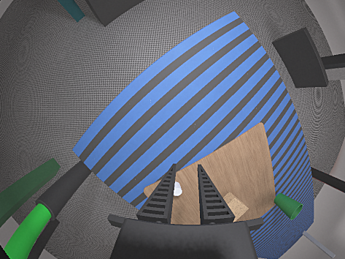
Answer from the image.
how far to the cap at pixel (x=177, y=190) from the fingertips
around 6.0in
